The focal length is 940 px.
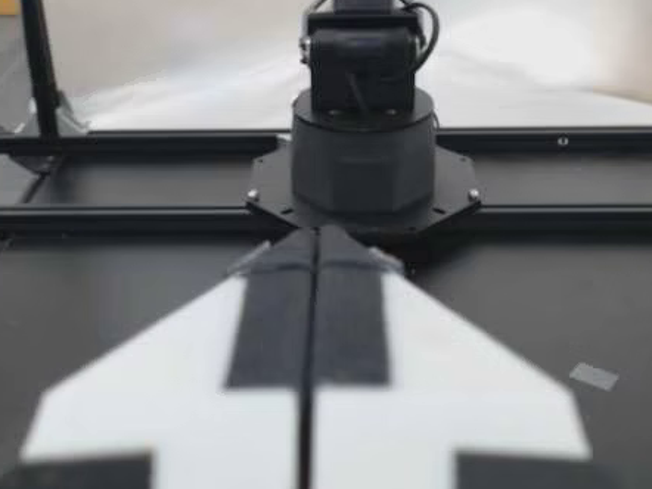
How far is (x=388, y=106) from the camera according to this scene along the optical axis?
715 millimetres

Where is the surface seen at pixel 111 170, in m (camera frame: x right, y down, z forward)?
(-0.218, -0.076, 0.954)

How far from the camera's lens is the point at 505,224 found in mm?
805

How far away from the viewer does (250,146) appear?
0.983 m

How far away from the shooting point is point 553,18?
1039 millimetres

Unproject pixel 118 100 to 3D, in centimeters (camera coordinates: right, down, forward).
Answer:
(-23.2, -16.1, 104.9)

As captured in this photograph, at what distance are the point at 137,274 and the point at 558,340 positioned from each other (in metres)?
0.335

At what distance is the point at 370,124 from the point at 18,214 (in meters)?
0.335

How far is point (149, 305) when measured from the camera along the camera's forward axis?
0.721 metres

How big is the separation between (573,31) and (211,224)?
1.586 ft

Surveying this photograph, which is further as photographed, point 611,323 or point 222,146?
point 222,146

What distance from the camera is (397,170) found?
0.727 m

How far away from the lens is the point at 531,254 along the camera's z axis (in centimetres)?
77.8

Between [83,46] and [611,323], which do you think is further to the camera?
[83,46]

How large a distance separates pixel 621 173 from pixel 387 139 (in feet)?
0.991

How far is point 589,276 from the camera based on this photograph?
745 millimetres

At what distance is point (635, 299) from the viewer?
713mm

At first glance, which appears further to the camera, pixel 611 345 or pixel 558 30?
pixel 558 30

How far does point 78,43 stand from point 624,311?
0.634 m

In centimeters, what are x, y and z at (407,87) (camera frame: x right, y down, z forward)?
(6.0, -11.6, 69.8)

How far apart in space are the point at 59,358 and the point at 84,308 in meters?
0.067
